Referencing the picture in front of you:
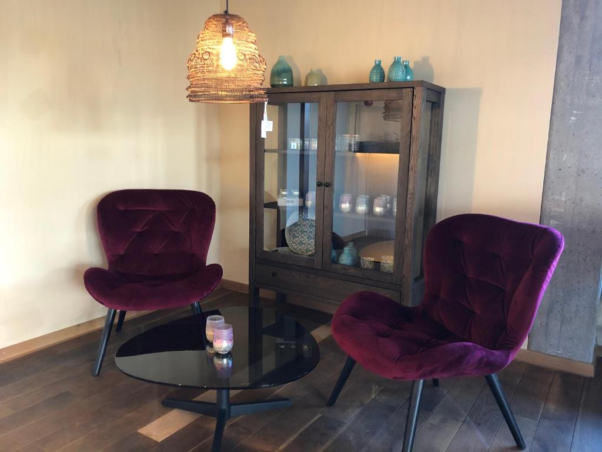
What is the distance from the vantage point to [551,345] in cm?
262

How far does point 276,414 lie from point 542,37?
2127 millimetres

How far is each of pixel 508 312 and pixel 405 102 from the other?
3.62 ft

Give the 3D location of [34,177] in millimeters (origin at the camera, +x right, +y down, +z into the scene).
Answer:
(-1371, -250, 2637)

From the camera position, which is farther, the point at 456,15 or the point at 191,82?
the point at 456,15

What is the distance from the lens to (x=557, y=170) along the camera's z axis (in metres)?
2.47

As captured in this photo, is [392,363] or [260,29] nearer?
[392,363]

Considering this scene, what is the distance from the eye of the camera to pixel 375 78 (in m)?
2.68

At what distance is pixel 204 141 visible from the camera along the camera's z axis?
3.62 metres

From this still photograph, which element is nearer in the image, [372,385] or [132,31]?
[372,385]

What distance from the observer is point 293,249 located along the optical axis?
3.01 meters

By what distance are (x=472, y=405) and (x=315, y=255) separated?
1.11 m

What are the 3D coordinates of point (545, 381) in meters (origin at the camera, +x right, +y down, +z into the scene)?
(1.19, 0.76, 2.49)

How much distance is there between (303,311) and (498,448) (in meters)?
1.63

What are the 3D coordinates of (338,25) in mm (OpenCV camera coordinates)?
(222, -1192, 3047)

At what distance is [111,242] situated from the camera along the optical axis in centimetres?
282

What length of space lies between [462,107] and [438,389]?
1.43 metres

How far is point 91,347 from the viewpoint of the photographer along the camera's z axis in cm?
277

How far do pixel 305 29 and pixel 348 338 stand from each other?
2.06 m

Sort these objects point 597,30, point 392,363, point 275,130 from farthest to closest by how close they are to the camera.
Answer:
point 275,130
point 597,30
point 392,363

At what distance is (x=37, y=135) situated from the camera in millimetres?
2621

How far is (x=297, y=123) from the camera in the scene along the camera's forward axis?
2.89 metres

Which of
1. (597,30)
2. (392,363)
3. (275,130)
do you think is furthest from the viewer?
(275,130)
